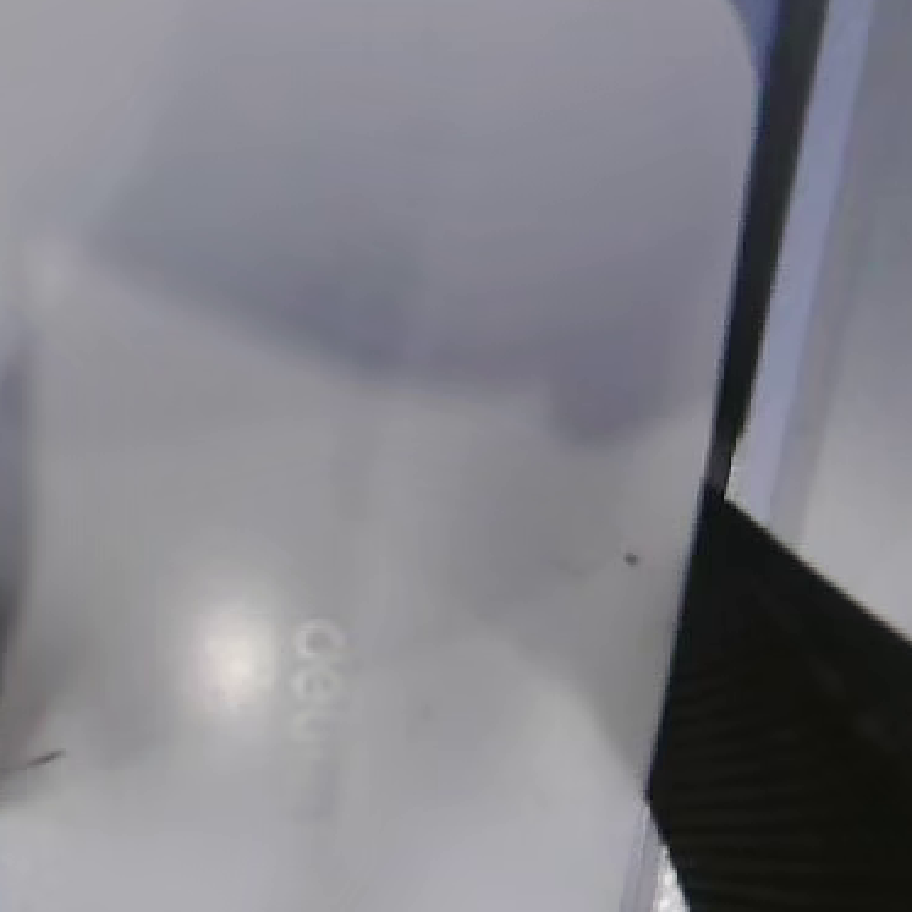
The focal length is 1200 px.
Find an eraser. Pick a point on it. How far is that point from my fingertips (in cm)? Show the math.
Where the fingertips would meet: at (314, 547), depth ≈ 12.1 cm
Eraser: at (336, 414), depth ≈ 9.6 cm
Ahead = object depth - fingertip depth = 9.6 - 12.1 = -2.5 cm
Right of the fingertips ≈ 0.2 cm
Down from the fingertips ≈ -1.6 cm
Distance = √(ahead² + right² + down²) = √((-2.5)² + 0.2² + (-1.6)²) = 3.0 cm
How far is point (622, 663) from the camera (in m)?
0.103
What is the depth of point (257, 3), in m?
0.086
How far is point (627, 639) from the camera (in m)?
0.103
